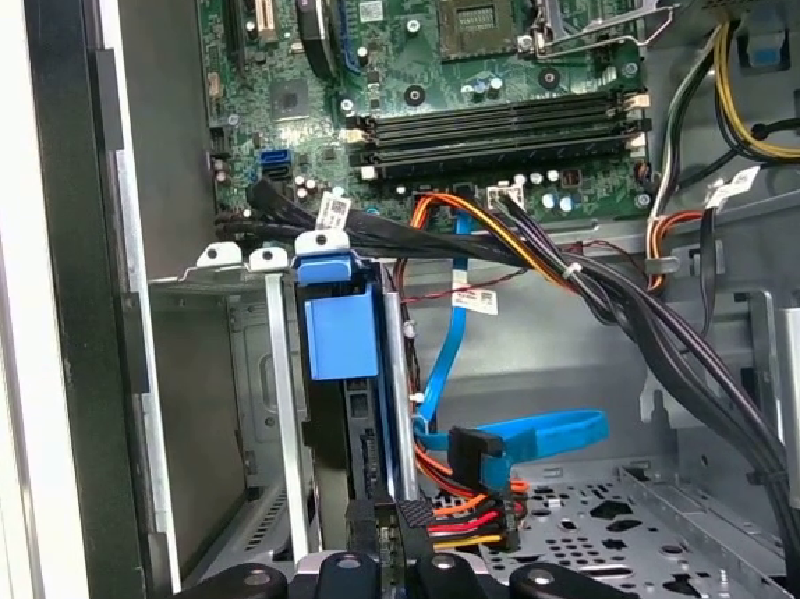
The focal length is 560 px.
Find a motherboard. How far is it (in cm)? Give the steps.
Location: (383, 88)
Edge pixels: (206, 98), (647, 98)
Size in the image = 647 - 206 = 441 px
Real size ~ 24.1 cm
Distance = focal length * real size / size in the image = 560 * 24.1 / 441 = 30.6 cm
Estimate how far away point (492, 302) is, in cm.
27.2
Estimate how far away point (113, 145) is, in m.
0.172
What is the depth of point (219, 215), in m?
0.312
